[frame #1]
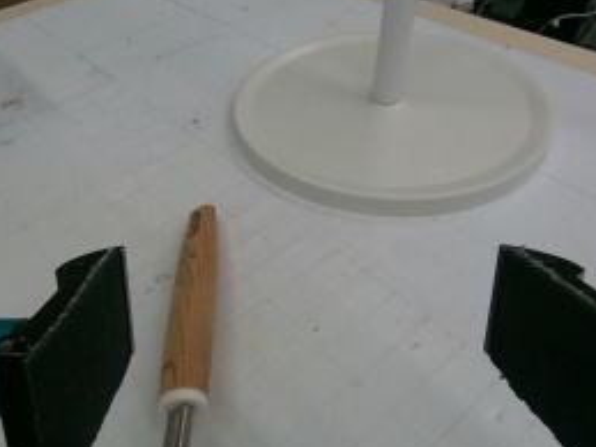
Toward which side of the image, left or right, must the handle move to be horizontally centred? right
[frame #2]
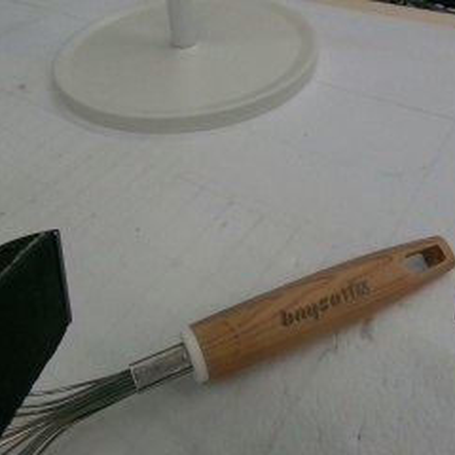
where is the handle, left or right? right
